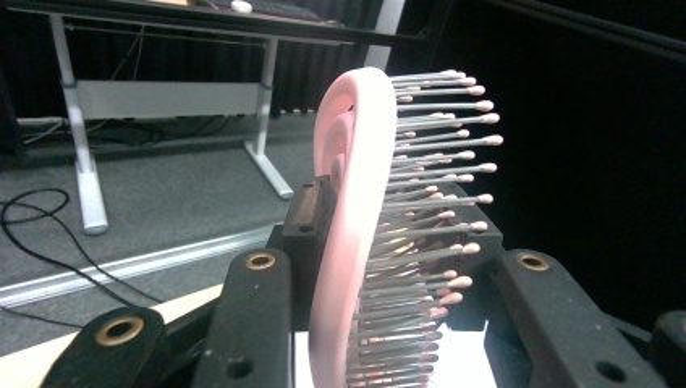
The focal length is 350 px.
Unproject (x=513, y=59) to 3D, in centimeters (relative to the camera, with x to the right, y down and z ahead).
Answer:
(49.6, -39.4, 101.5)

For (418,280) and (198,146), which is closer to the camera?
(418,280)

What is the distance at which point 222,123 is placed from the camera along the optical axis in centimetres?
204.3

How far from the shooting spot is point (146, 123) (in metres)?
1.85

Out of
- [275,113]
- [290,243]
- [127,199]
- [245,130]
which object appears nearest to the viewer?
[290,243]

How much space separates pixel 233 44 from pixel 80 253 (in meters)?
1.13

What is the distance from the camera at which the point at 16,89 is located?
1.40 metres

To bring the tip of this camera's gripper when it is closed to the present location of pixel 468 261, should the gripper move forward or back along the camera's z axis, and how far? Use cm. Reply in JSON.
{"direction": "back", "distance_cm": 3.4}

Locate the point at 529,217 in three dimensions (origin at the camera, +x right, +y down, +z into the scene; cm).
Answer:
(52.9, 6.5, 99.1)

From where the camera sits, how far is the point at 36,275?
1044mm

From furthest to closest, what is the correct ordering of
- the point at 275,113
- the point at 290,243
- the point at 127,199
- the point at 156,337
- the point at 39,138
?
the point at 275,113 → the point at 39,138 → the point at 127,199 → the point at 290,243 → the point at 156,337

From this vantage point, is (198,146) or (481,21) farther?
(198,146)

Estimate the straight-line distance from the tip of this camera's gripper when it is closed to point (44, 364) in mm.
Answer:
388

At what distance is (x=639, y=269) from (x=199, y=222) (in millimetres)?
1365

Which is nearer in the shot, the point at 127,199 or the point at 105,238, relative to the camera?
the point at 105,238

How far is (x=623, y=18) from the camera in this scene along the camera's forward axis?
881mm

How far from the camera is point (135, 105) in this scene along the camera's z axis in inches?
55.35

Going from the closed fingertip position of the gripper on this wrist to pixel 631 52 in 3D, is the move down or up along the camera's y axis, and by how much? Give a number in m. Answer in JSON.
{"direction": "up", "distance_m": 0.330}

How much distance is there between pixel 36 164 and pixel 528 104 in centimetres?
183.2

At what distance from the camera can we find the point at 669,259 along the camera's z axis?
752mm

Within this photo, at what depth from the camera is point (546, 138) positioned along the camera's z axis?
0.95m

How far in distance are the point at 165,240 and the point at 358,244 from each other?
4.478ft

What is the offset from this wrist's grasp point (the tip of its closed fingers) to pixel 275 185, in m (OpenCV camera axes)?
(-0.320, -0.051, 1.512)

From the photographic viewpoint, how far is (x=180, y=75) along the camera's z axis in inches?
65.33

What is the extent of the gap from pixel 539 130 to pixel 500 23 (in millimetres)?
347

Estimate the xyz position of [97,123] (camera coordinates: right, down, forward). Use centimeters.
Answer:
(-119.4, -34.5, 169.8)

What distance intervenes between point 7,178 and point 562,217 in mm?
1903
